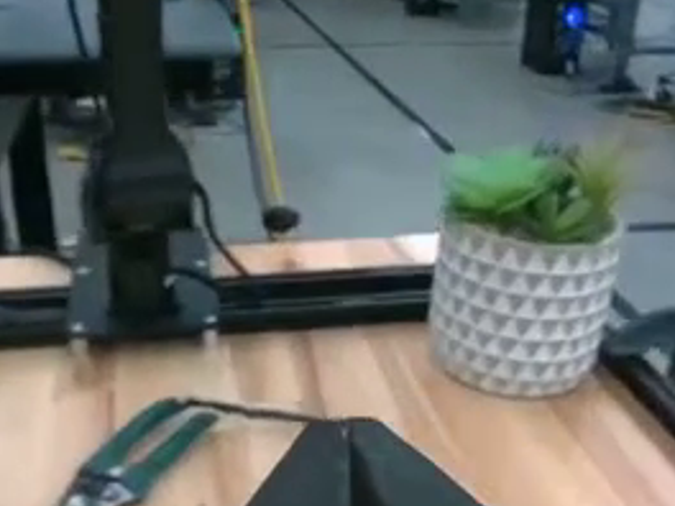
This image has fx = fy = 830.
> What distance separates the white patterned pot located at (517, 292) from the camera? Roughly is fine.
58 centimetres
> What would you say the width of the white patterned pot located at (517, 292) is? Roughly is fine.
13 centimetres
